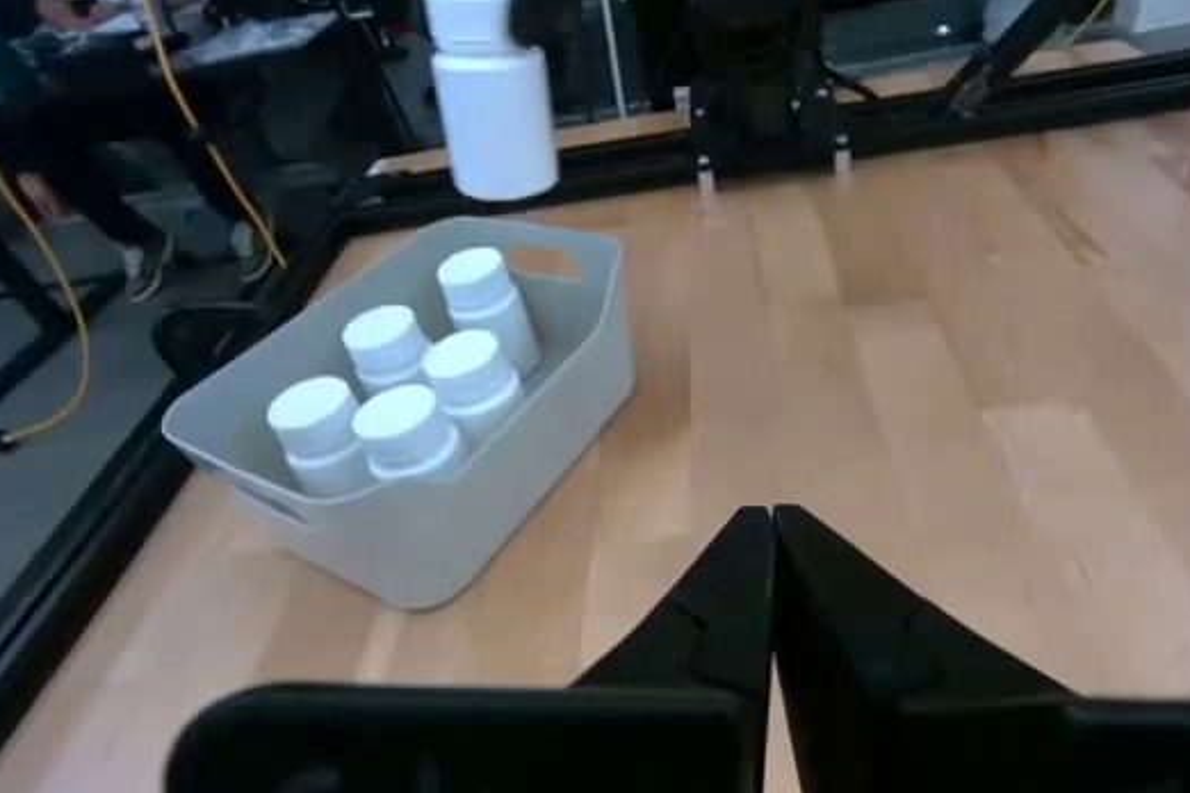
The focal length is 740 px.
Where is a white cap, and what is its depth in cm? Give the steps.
Position in the image: (311, 413)
Endpoints: (278, 437), (354, 399)
Size in pixels = √((354 - 278)² + (437 - 399)²) = 85 px
Physical size ≈ 3.4 cm
Distance = focal length × physical size / size in pixels = 740 × 3.4 / 85 = 29.6 cm
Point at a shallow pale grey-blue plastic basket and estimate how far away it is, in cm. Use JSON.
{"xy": [406, 538], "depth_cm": 28.6}
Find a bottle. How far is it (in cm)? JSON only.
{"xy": [482, 295], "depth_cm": 38.5}
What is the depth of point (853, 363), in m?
0.397
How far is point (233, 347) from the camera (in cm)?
48.7
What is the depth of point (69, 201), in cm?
238.2
